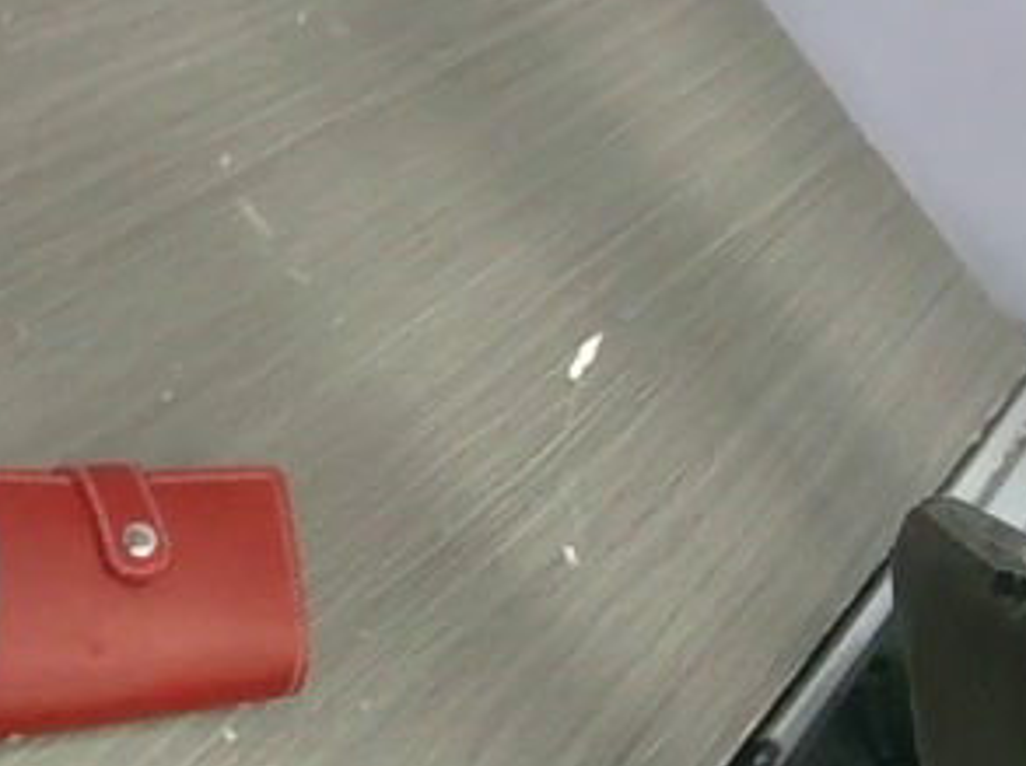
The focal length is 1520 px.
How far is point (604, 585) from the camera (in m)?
0.568
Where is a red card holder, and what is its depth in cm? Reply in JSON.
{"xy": [148, 617], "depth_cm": 43.2}
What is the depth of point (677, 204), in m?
0.695
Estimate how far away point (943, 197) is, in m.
0.824
